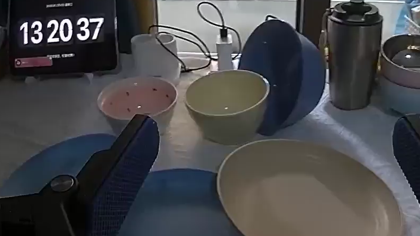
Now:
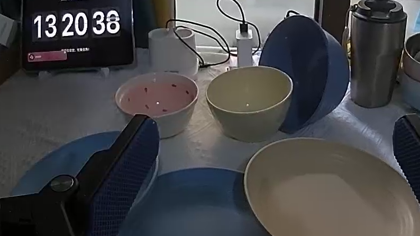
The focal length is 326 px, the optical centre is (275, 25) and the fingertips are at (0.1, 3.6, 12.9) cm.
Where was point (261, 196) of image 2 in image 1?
[236, 196]
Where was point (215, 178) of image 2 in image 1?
[192, 178]
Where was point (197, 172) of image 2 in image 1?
[176, 173]
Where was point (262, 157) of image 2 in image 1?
[236, 158]
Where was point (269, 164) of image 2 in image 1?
[244, 165]
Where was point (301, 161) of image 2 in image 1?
[277, 162]
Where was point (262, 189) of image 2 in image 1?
[237, 189]
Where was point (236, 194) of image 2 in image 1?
[212, 194]
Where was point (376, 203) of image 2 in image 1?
[352, 202]
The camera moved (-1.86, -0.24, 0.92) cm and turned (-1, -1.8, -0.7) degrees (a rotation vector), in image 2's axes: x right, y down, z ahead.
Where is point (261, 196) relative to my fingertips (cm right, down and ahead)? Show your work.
Same point in image 1: (236, 196)
Lens distortion: too large to triangulate
Depth by eye ~ 29.3 cm
Right of the camera ~ -1.4 cm
Down from the camera ~ 17.1 cm
Offset = (right, down, depth) - fingertips = (-1.4, 17.1, 29.3) - (0.1, 3.6, 12.9) = (-1.5, 13.5, 16.4) cm
Would the fingertips close on that exact spot? no
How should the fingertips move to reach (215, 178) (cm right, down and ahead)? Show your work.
Same point in image 1: (192, 178)
Lens distortion: too large to triangulate
Depth by eye ~ 32.8 cm
Right of the camera ~ -6.7 cm
Down from the camera ~ 16.9 cm
Offset = (right, down, depth) - fingertips = (-6.7, 16.9, 32.8) - (0.1, 3.6, 12.9) = (-6.8, 13.3, 19.9) cm
Would the fingertips close on that exact spot? no
